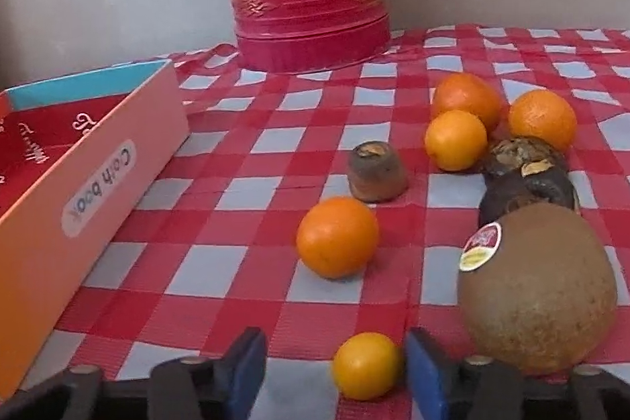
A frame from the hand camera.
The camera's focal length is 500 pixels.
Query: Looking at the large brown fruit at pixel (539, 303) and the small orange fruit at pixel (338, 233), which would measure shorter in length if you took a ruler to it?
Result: The small orange fruit
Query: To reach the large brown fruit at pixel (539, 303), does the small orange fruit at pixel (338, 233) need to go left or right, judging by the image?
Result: Right
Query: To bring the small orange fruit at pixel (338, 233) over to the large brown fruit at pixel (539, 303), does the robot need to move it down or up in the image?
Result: Down
